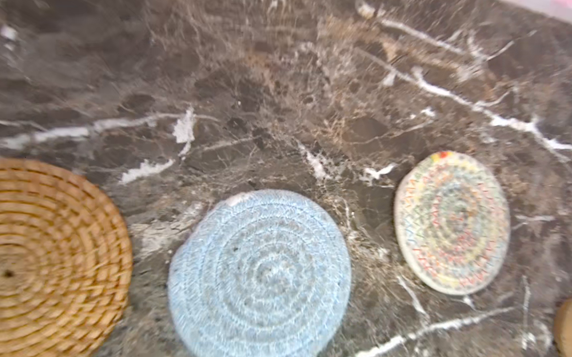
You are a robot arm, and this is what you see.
Operator: Depth estimate for the spot at pixel (406, 80), please. Answer in cm.
Robot: 26.4
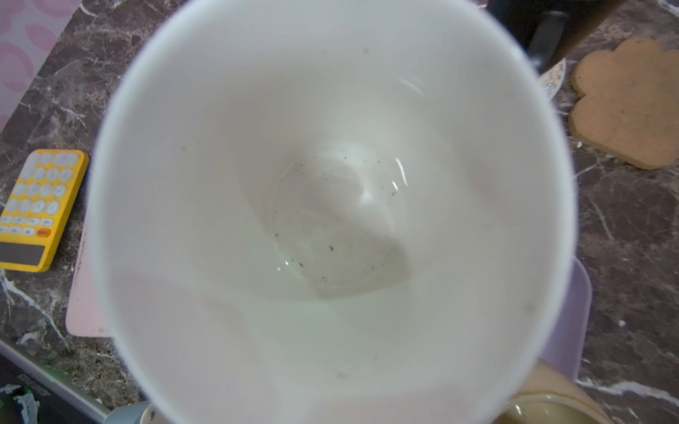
Operator: Depth estimate for the spot at pixel (539, 389), please. Answer in cm.
Robot: 12.5
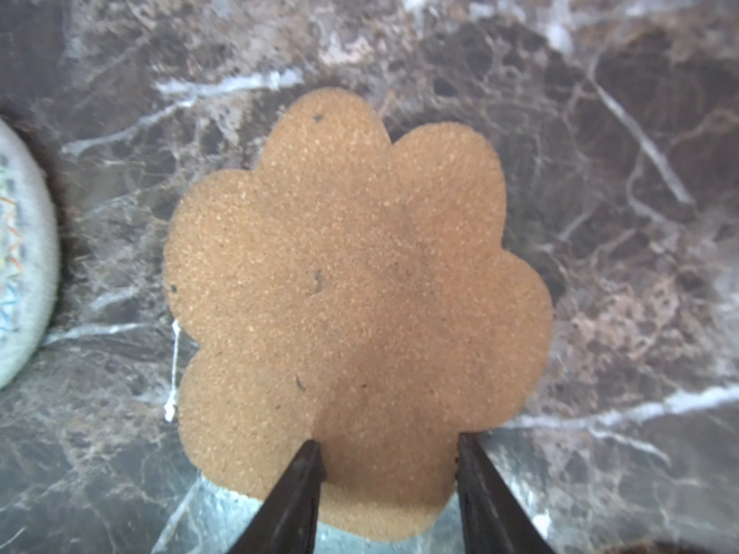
Operator: Depth estimate for the spot at pixel (466, 502), please. Answer in cm.
Robot: 8.2
